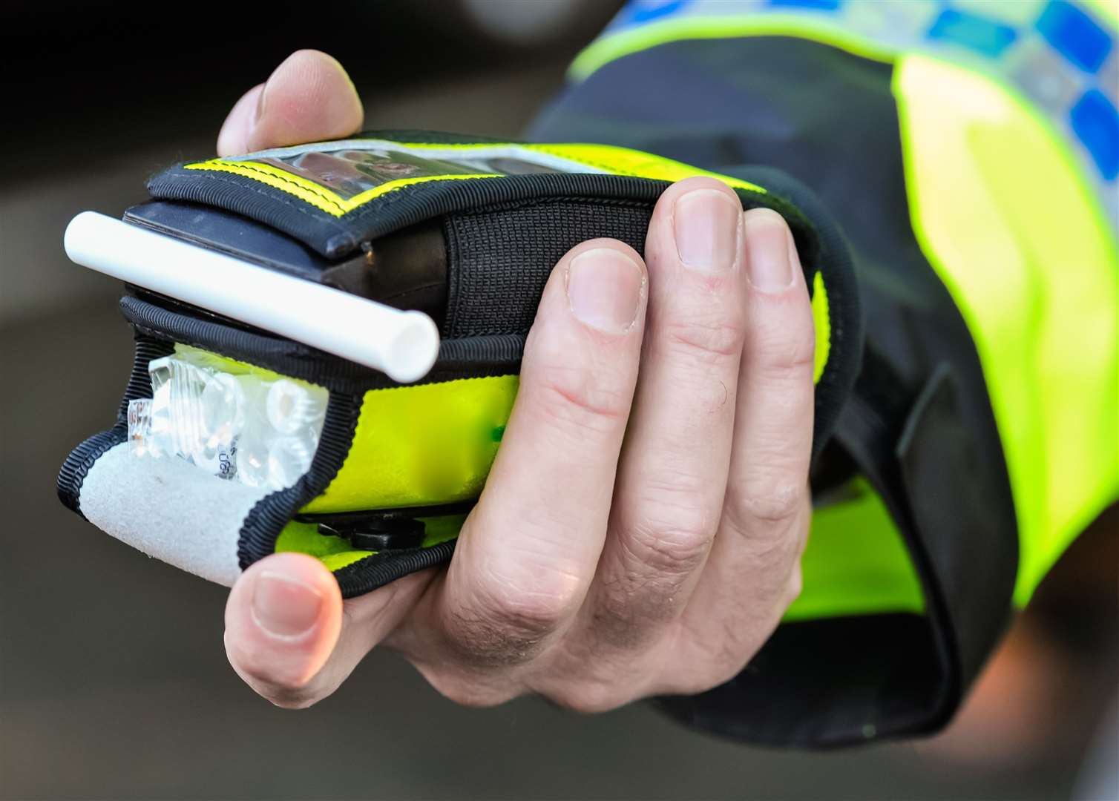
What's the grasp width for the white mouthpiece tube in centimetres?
approximately 0.9 cm
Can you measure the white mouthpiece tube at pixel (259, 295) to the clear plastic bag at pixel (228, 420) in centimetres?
approximately 3.7 cm
